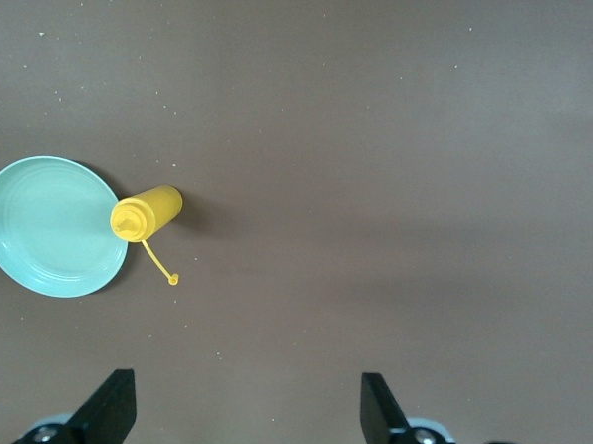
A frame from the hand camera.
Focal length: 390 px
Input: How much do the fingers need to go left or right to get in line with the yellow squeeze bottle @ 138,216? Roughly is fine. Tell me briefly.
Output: 13 cm left to line up with the yellow squeeze bottle @ 138,216.
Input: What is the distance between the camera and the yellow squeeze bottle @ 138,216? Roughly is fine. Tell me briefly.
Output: Maybe 39 cm.
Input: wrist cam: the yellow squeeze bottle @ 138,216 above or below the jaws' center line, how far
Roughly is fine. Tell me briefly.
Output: 6 cm up.
